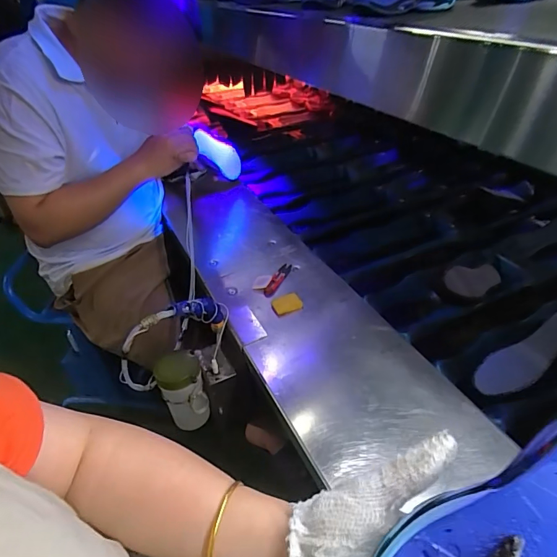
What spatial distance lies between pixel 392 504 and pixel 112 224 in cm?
90.0

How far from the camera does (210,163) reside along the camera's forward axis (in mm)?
1000

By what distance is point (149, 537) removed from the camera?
279mm

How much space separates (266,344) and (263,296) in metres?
0.119

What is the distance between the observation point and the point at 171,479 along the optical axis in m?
0.297

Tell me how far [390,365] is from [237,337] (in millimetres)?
251

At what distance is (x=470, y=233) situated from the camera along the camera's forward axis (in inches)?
38.78

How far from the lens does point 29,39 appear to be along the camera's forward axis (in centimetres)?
76.0

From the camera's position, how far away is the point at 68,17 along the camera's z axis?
2.722 feet

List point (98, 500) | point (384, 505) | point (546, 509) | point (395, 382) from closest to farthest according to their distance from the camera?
point (546, 509) → point (384, 505) → point (98, 500) → point (395, 382)

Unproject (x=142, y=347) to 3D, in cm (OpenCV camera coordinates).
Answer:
(-32.3, 16.4, 94.4)

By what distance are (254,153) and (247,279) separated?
0.841 meters

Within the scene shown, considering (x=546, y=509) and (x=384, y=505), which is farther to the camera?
(x=384, y=505)

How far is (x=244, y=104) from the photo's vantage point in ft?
6.506

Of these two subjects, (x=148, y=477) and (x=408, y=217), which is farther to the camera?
(x=408, y=217)

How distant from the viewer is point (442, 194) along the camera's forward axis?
1.216 meters

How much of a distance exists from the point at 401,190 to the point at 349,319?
643 mm

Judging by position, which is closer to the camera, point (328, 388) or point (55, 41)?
point (328, 388)

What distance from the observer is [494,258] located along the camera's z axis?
886 mm

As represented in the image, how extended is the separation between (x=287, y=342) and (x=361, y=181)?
71.8cm

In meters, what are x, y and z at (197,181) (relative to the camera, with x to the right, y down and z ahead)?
(-0.243, -0.293, 1.193)

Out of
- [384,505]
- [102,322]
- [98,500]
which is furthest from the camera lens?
[102,322]

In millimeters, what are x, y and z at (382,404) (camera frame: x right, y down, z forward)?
(147, 177, 558)
